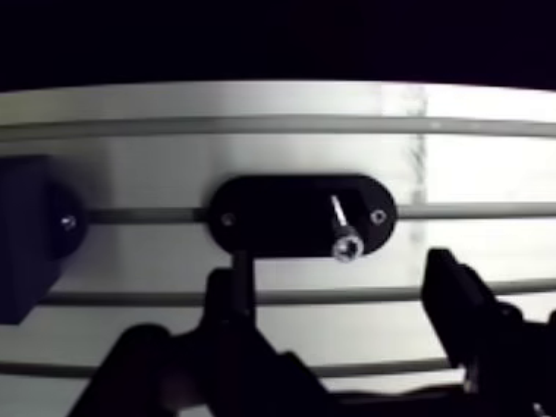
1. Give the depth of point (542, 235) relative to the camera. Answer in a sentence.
From the viewpoint of this photo, point (542, 235) is 33.0 cm away.
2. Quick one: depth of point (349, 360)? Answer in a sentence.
The distance between the lens and point (349, 360) is 33.7 cm.
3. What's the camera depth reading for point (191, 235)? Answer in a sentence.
The scene depth at point (191, 235) is 31.5 cm.
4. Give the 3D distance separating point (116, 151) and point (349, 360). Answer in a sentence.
The Euclidean distance from point (116, 151) to point (349, 360) measures 18.6 cm.
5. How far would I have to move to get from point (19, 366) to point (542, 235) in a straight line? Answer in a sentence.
Point (19, 366) and point (542, 235) sit about 34.6 cm from each other.
